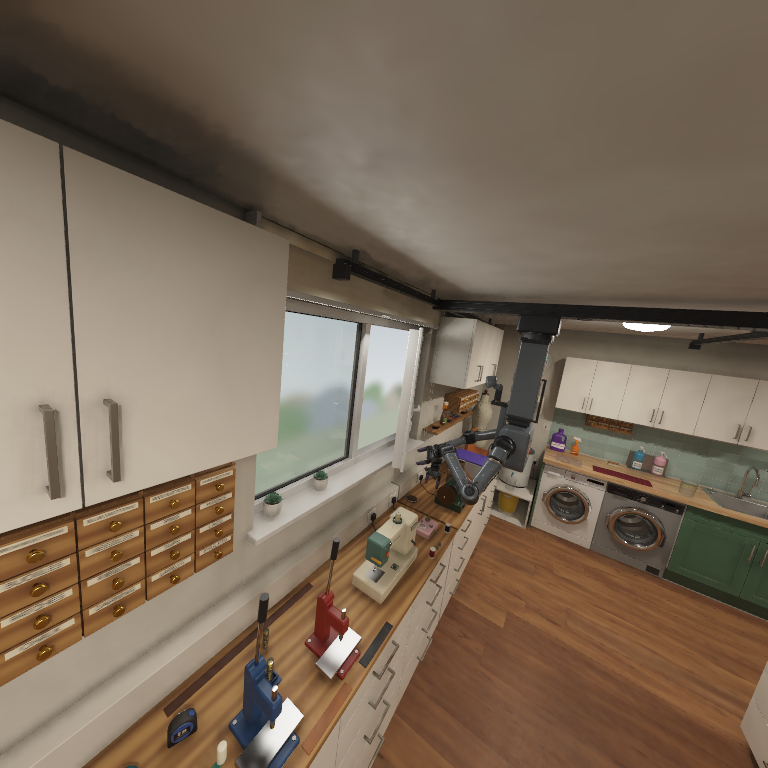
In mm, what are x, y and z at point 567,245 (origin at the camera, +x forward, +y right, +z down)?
(904, 582, -440)

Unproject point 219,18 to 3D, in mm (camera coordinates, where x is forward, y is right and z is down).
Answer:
(341, -197, -438)

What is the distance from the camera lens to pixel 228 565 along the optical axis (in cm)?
112.6

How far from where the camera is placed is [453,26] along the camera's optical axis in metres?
0.32

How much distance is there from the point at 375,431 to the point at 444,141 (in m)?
1.85

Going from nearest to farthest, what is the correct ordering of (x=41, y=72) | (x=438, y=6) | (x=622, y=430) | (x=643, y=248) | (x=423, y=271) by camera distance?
(x=438, y=6) → (x=41, y=72) → (x=643, y=248) → (x=423, y=271) → (x=622, y=430)

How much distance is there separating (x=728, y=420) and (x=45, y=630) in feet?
14.77

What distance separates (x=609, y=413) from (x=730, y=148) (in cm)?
345.7

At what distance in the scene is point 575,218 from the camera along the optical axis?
0.72 m

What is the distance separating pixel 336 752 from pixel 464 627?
1.48 m

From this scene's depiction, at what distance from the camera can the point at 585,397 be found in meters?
3.26

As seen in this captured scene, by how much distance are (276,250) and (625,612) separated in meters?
3.72

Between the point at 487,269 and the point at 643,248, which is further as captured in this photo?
the point at 487,269

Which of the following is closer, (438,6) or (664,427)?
(438,6)

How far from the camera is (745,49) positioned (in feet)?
1.01

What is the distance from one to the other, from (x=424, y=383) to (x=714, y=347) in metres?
3.13

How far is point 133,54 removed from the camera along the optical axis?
15.93 inches

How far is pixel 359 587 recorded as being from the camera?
1379mm

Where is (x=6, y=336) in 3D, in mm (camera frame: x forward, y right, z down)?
(387, -513, -65)

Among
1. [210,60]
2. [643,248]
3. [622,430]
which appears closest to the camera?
[210,60]

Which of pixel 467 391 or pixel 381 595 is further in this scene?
pixel 467 391

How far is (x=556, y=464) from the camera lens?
3240 mm

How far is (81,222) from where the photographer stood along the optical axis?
42.4 centimetres
